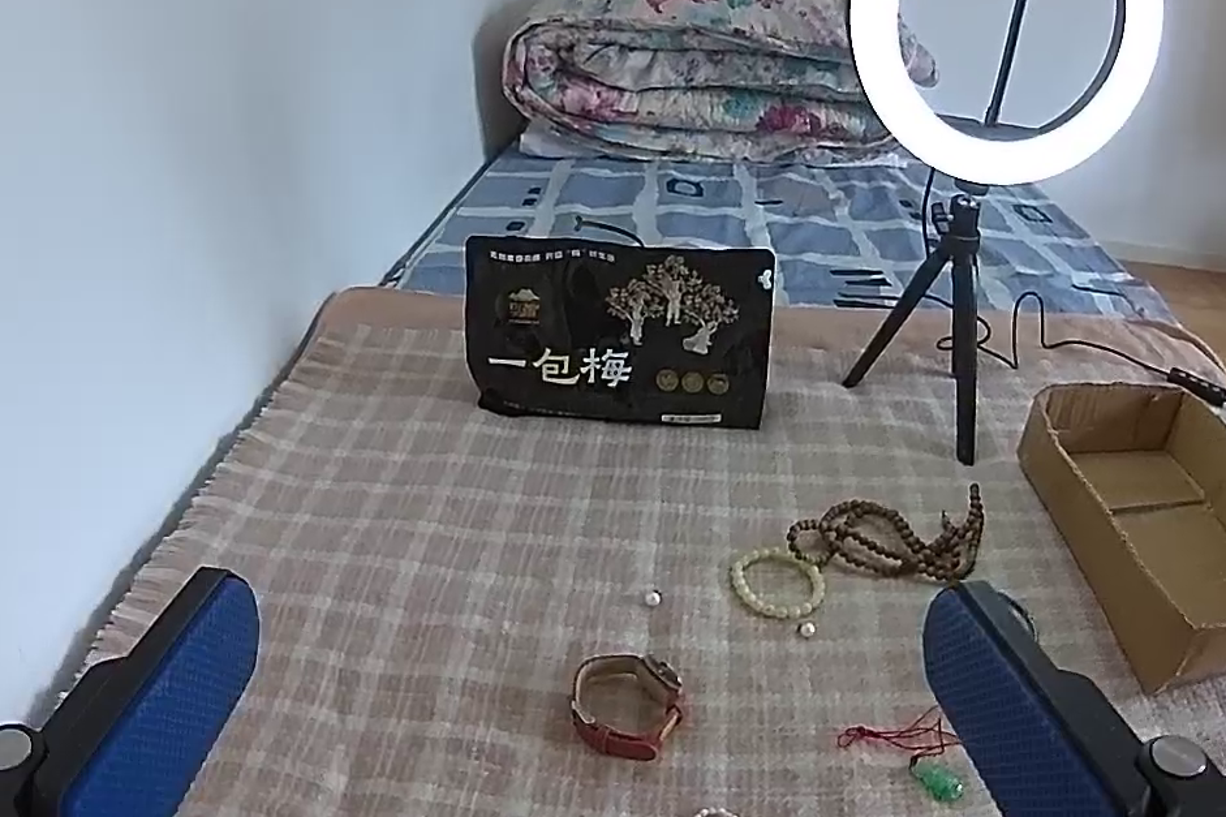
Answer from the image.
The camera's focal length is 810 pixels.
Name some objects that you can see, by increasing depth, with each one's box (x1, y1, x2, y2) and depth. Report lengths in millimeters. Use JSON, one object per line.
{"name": "red strap watch", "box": [569, 654, 685, 761], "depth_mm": 404}
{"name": "brown bead necklace", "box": [787, 483, 984, 582], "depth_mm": 511}
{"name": "black snack bag", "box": [465, 237, 774, 429], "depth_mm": 619}

